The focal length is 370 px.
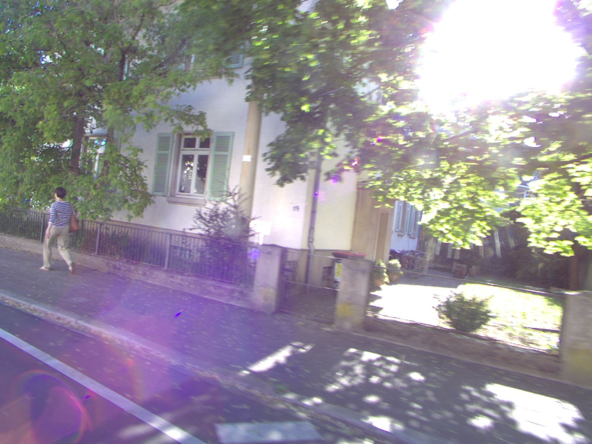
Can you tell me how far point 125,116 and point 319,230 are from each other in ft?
16.3

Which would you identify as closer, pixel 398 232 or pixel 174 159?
pixel 174 159

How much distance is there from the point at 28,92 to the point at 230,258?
470 cm

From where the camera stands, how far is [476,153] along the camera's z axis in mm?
4591

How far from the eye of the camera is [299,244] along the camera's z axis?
27.3 feet

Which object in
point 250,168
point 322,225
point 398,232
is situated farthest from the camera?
point 398,232

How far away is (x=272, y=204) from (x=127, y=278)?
11.7ft

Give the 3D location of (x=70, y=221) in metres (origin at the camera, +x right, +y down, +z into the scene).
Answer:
(-4.64, -0.02, 7.27)

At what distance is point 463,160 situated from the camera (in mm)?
4638

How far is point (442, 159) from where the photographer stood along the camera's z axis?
5012 millimetres

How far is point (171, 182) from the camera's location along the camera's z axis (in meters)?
10.2

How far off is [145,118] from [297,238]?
13.1 ft

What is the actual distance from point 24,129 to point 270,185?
17.9ft

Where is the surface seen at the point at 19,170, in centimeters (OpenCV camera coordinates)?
(-766, -138, 971)

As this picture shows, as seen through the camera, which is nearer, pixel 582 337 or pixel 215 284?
pixel 582 337

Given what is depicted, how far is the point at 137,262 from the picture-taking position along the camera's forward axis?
817 cm

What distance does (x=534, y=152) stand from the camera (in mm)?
4180

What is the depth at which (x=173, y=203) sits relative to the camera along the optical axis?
1002cm

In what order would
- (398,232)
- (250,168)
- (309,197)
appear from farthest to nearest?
(398,232), (309,197), (250,168)

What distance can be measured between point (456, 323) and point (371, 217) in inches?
242

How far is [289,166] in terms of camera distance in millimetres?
5030

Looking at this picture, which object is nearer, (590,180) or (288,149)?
(288,149)

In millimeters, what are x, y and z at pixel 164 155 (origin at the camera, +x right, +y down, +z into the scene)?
(-3756, -1828, 10261)
